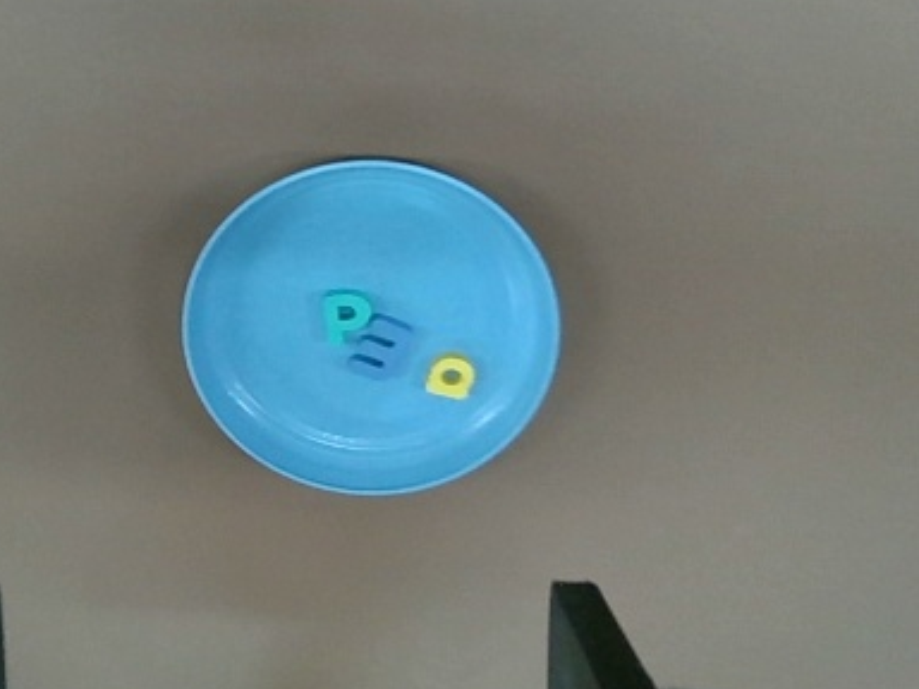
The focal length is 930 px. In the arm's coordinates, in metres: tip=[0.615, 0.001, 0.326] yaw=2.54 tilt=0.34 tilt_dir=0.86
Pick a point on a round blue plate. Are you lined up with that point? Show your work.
Round blue plate: at (369, 319)
Spot straight below the gripper: (338, 104)
Offset right in the picture ~ 0.014 m
Offset up in the picture ~ -0.116 m
Picture right, in the arm's axes = (cos(yaw), sin(yaw)) = (cos(2.54), sin(2.54)) = (-0.824, 0.566)
Picture up, in the arm's axes = (-sin(yaw), cos(yaw)) = (-0.566, -0.824)
Move = offset right * picture right + offset up * picture up = 0.014 * (-0.824, 0.566) + (-0.116) * (-0.566, -0.824) = (0.054, 0.104) m
New position = tip + move = (0.615, 0.001) + (0.054, 0.104) = (0.669, 0.105) m
Distance to move = sqrt(0.054**2 + 0.104**2) = 0.117 m
Lined up (within 0.02 m)? 0.117 >= 0.02, so no
